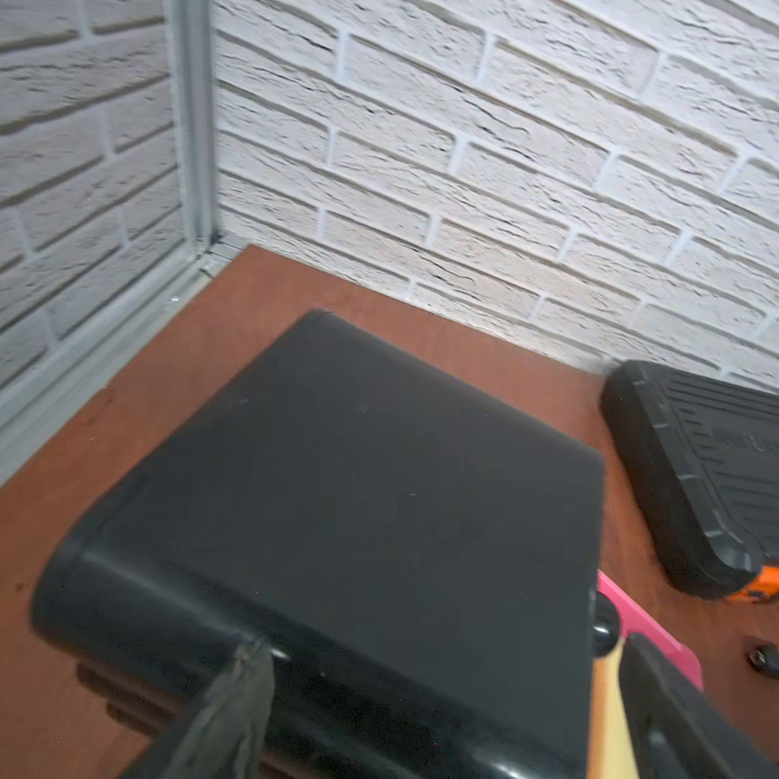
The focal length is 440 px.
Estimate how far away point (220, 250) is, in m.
0.59
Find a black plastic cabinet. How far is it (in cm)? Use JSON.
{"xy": [342, 505], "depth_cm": 15.5}
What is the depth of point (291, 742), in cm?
11.4
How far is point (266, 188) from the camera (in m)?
0.58
